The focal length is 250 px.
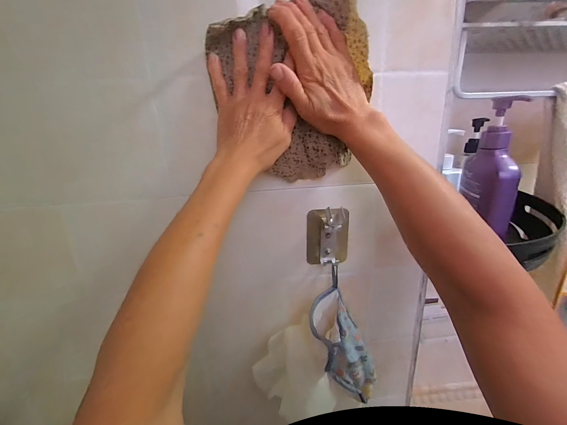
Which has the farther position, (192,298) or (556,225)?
(556,225)

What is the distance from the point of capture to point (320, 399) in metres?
0.387

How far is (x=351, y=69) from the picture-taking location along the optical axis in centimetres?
30.4

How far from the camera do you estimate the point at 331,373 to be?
0.400 metres

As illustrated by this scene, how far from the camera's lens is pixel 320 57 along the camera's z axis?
0.285 metres

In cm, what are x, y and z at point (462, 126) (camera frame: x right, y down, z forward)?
(35.1, -16.9, 48.5)

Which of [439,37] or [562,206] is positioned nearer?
[439,37]

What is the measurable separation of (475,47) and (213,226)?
510 mm

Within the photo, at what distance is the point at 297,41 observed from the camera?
0.893 ft

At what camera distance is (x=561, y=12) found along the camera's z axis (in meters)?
0.356

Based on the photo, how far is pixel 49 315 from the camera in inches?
16.26

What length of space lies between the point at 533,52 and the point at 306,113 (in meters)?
0.460

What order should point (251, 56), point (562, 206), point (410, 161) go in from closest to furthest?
point (410, 161), point (251, 56), point (562, 206)

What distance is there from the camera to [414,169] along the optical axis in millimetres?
270

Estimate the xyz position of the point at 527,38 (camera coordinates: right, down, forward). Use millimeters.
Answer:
(372, -266, 378)

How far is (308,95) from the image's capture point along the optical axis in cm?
29.0

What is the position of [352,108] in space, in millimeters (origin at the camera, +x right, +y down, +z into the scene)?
(83, -126, 298)

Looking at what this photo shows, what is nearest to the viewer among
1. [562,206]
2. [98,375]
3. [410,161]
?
[98,375]

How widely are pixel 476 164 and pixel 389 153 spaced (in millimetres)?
146

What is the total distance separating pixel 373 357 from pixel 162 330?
41.9cm

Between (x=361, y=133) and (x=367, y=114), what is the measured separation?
29 mm

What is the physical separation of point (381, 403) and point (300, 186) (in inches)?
18.21

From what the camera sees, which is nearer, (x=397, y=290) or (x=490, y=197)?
(x=490, y=197)
